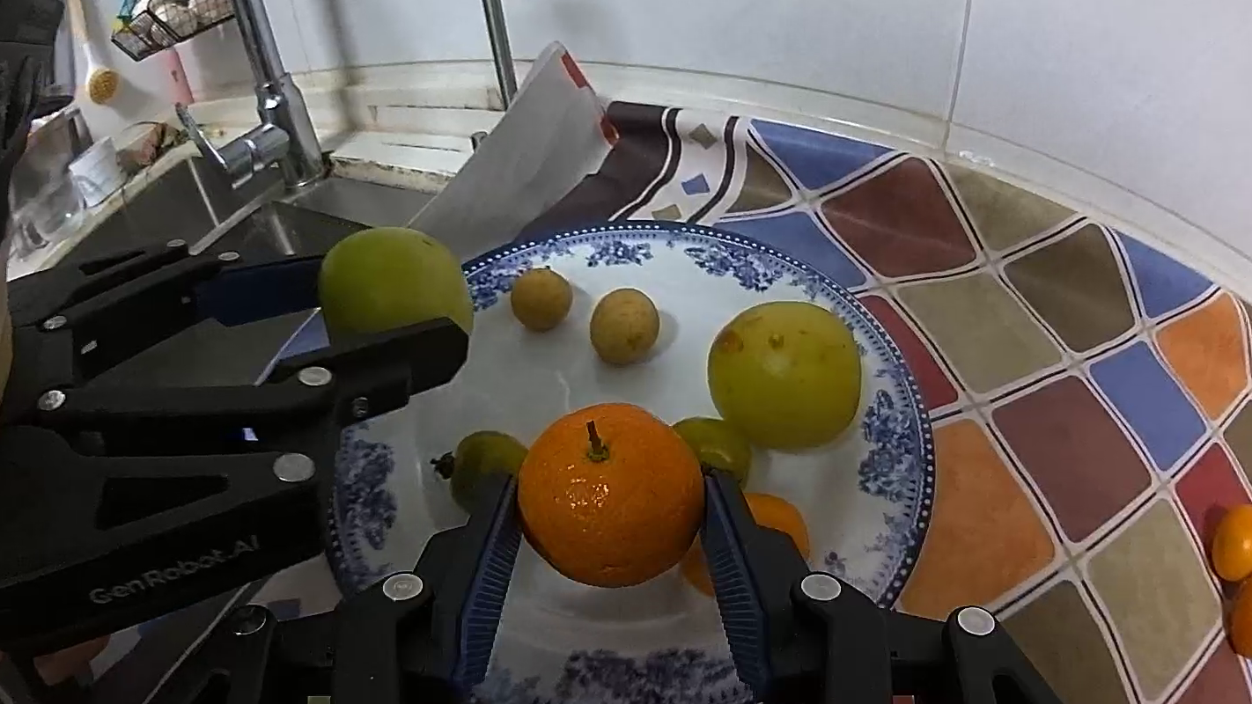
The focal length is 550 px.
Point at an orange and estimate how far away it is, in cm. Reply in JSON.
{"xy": [610, 495], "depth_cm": 10.1}
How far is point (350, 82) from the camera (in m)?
0.451
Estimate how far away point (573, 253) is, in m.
0.254
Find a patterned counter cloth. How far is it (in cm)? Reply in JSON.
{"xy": [1069, 348], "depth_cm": 19.5}
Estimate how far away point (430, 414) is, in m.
0.197
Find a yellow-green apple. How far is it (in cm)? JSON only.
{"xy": [781, 372], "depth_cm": 15.0}
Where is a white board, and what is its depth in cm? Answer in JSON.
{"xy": [522, 144], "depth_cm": 26.8}
